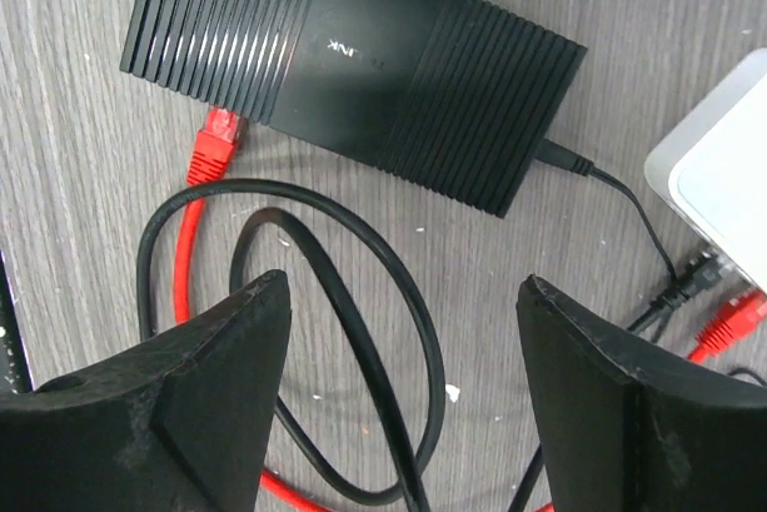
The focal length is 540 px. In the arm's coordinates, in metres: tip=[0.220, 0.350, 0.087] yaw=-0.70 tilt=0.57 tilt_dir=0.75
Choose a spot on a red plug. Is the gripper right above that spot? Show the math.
Red plug: at (746, 311)
Going straight down, the gripper lands at: (392, 206)
Error right in the image: about 0.151 m
Error up in the image: about -0.046 m
Image right, in the arm's axes = (cos(yaw), sin(yaw)) = (cos(-0.70), sin(-0.70)) = (0.765, -0.644)
Image up, in the arm's axes = (-sin(yaw), cos(yaw)) = (0.644, 0.765)
Move = error right * image right + error up * image up = 0.151 * (0.765, -0.644) + (-0.046) * (0.644, 0.765) = (0.086, -0.132) m
Goal = tip + move = (0.220, 0.350) + (0.086, -0.132) = (0.306, 0.218) m
Distance to move = sqrt(0.086^2 + (-0.132)^2) = 0.158 m
Lined up (within 0.02 m)? 0.158 >= 0.02, so no
